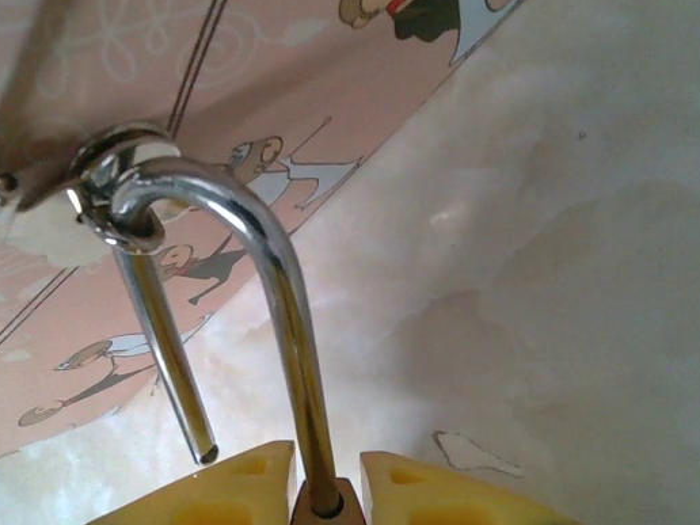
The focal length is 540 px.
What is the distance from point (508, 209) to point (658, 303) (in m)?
0.027

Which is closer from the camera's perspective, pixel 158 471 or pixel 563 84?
pixel 563 84

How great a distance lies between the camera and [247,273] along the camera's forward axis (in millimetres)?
120

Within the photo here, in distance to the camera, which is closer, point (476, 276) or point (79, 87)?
point (79, 87)

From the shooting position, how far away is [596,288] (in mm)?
86

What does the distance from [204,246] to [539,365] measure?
0.061 meters

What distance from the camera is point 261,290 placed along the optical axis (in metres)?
0.123

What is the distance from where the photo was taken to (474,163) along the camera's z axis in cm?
9.4

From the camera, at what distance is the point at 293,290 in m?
0.065

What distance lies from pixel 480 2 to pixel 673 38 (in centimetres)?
2.7

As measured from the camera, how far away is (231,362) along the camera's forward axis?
0.430 ft

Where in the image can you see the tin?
[88,49]

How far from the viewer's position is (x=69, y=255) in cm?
7.2

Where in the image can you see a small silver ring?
[118, 205]

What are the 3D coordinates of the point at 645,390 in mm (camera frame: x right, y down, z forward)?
(45, 20, 84)

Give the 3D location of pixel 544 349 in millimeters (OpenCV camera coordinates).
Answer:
(33, 15, 91)

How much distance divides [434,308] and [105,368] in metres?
0.078

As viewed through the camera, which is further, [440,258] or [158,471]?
[158,471]

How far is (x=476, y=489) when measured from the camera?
74 mm
